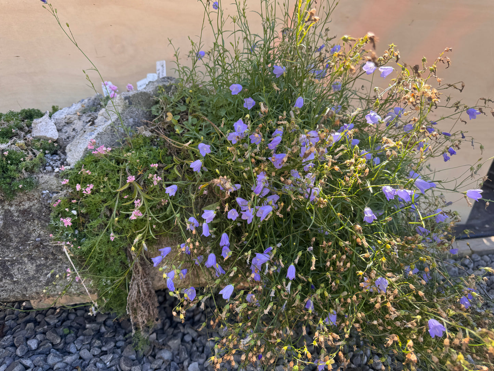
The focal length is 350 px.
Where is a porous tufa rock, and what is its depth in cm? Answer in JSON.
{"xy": [112, 123], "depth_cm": 46.6}
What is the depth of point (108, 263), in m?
0.428
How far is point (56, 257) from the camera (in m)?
0.427
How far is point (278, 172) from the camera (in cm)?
35.7
